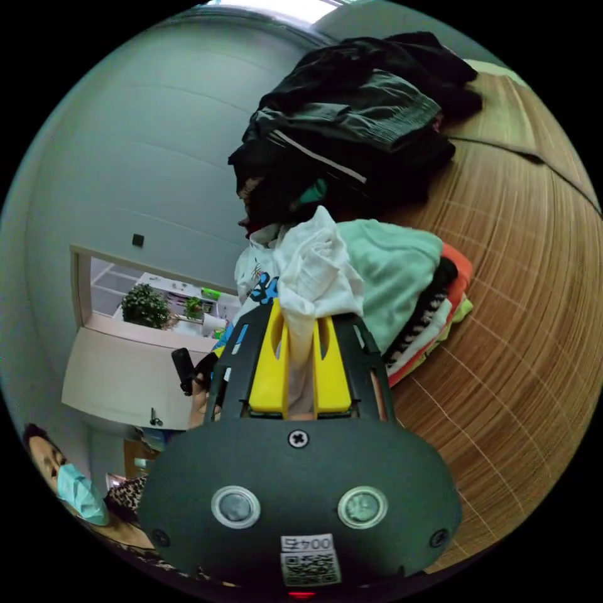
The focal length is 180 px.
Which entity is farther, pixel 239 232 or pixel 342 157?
pixel 239 232

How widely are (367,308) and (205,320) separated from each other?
283.6 centimetres

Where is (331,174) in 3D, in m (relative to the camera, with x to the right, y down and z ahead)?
(0.071, -0.346, 0.381)

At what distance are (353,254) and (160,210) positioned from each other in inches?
65.52

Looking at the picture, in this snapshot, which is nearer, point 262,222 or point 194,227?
point 262,222

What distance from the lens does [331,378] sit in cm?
7.0

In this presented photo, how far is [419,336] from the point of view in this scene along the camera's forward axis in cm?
19.5

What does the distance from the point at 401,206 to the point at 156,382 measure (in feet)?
7.34

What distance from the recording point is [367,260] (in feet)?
0.72

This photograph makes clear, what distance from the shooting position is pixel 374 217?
1.285ft

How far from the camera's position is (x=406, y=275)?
0.18m

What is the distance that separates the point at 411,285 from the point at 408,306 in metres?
0.02

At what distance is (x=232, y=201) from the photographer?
4.227 ft

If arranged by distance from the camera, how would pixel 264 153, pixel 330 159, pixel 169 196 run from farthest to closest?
pixel 169 196 → pixel 264 153 → pixel 330 159

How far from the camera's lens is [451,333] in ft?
0.75

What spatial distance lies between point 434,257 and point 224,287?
179.2 centimetres

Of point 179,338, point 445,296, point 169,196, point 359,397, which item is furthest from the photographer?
point 179,338

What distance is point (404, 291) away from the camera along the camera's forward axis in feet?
0.59

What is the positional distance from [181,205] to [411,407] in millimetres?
1807

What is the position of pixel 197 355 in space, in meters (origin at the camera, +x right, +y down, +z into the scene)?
(-1.301, 0.582, 1.856)

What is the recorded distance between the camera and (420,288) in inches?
6.57

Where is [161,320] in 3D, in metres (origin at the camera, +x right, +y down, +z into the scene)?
(-2.164, 0.192, 2.120)

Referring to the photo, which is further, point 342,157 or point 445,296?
point 342,157
